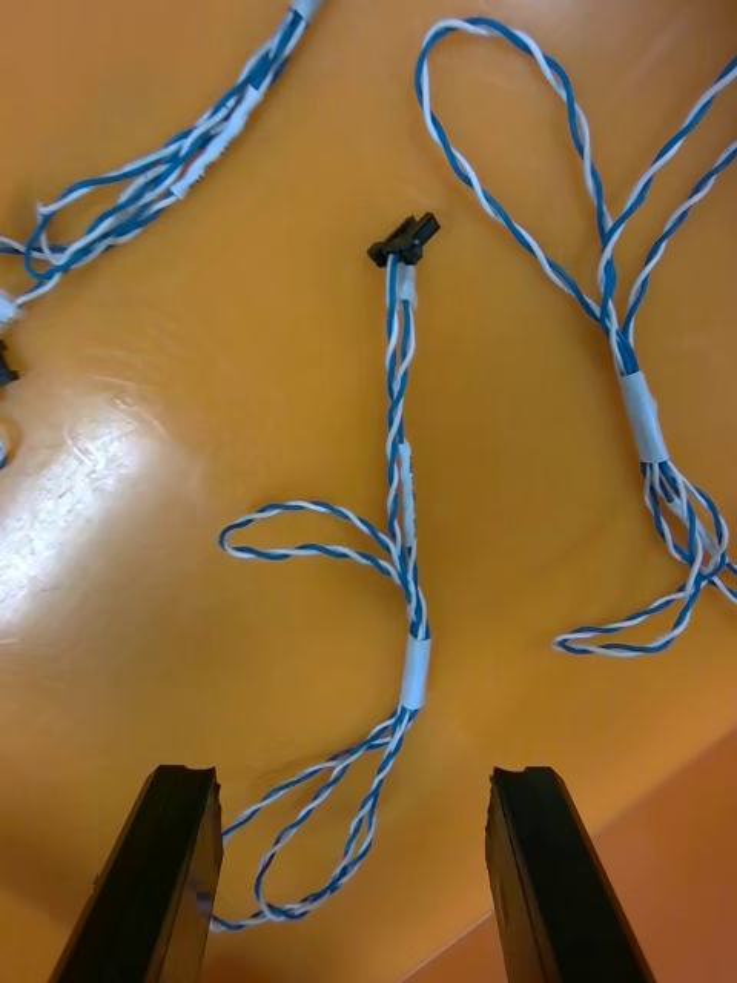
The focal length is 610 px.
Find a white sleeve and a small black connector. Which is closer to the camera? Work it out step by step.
White sleeve: at (415, 671), depth ≈ 14.4 cm
Small black connector: at (403, 238), depth ≈ 10.8 cm
Comparison: 10.8 < 14.4
Answer: small black connector
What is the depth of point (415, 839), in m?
0.168
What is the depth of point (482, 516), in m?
0.135
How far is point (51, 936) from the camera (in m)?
0.178
